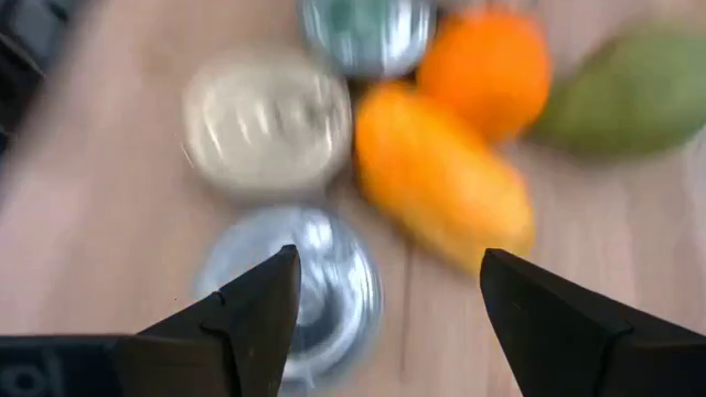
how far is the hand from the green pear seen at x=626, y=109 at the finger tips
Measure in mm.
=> 172 mm
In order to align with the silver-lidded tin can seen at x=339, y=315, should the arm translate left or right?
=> Left
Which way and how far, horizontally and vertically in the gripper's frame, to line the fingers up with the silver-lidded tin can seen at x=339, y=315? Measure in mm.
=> 18 mm to the left; 49 mm down
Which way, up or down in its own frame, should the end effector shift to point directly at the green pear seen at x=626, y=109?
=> Up
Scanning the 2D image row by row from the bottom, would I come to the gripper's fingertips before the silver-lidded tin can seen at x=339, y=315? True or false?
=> False
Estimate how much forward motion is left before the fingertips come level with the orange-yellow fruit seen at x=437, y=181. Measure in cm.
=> 6.4 cm
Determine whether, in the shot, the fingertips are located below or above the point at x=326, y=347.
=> Above
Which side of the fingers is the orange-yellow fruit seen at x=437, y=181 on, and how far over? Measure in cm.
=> 2.8 cm to the right
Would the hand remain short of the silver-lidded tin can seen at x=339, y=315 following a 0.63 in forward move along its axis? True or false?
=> True
